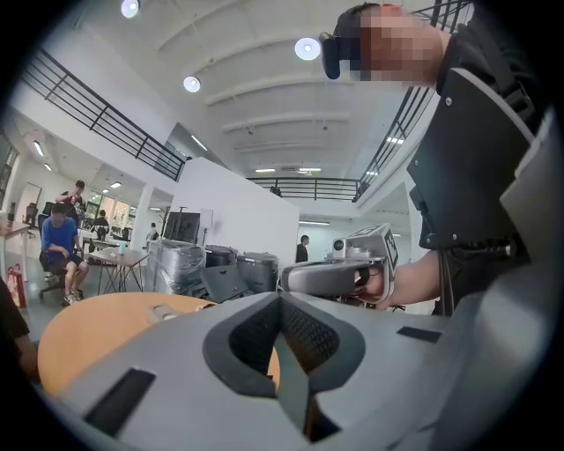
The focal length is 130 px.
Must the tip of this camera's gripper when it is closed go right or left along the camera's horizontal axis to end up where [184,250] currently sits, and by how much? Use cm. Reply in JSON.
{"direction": "left", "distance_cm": 139.5}

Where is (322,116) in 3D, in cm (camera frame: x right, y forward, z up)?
(196.5, 521.5, 505.8)

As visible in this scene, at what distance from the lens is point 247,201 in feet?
12.434

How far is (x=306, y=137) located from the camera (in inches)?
260.52

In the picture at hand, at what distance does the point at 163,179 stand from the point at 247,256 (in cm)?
499.9

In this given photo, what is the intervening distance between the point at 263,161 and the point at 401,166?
8523 millimetres

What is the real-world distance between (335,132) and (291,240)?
6276 mm

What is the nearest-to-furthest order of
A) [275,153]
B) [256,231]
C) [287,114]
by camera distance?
[256,231] < [287,114] < [275,153]

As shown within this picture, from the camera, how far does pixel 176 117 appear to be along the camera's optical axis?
13.045 ft

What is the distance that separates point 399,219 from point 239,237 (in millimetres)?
6773

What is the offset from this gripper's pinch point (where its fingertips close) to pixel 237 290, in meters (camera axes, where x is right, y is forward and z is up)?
(-0.569, 1.414, -0.810)

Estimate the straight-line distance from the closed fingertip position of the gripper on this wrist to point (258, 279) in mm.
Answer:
2329

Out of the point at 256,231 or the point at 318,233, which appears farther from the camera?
the point at 318,233

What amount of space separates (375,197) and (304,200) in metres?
2.724

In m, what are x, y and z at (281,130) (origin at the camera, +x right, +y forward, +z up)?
(-0.017, 6.419, 5.007)

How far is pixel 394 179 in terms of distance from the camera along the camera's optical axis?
8.156 ft

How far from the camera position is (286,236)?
335.5cm

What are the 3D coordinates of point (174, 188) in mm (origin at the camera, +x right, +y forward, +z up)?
(-4550, 4669, 1417)

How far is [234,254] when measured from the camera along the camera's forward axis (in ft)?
9.137

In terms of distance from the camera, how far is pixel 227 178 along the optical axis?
414.0cm

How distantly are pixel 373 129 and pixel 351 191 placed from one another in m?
3.481

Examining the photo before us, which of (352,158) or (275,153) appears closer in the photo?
(352,158)

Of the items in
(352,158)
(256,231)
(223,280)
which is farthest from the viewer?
(352,158)

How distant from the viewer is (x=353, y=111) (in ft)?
14.799

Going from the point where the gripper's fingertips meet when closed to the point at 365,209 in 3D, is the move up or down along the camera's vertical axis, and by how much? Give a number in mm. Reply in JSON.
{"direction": "up", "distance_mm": 525}

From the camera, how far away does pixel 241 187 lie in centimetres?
393.7

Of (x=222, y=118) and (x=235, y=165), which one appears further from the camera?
(x=235, y=165)
